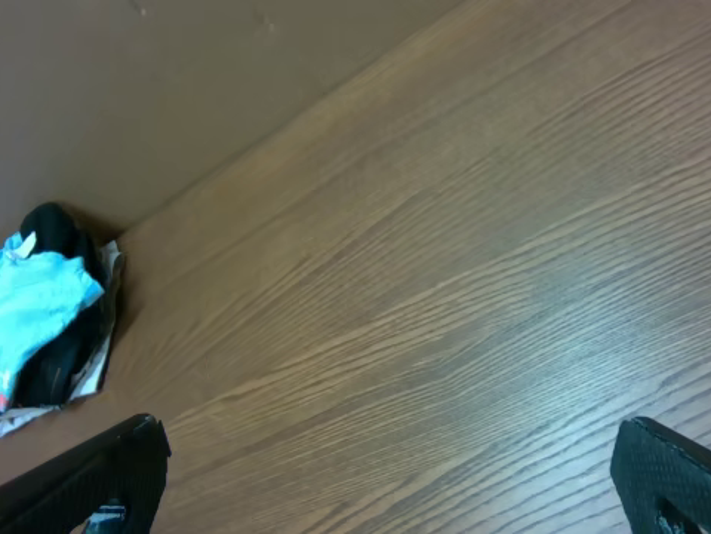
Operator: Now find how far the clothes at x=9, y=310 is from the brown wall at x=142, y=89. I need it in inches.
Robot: 13.5 inches
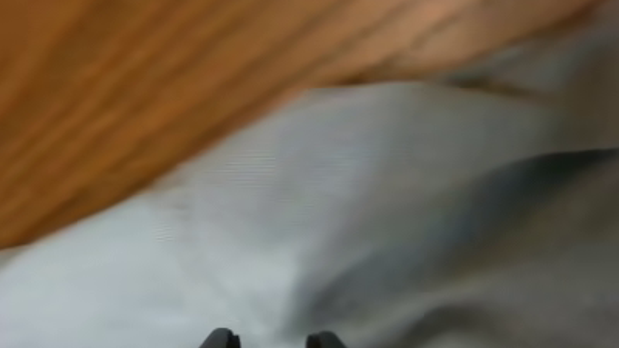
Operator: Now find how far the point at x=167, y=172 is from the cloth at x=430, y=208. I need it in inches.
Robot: 3.2 inches
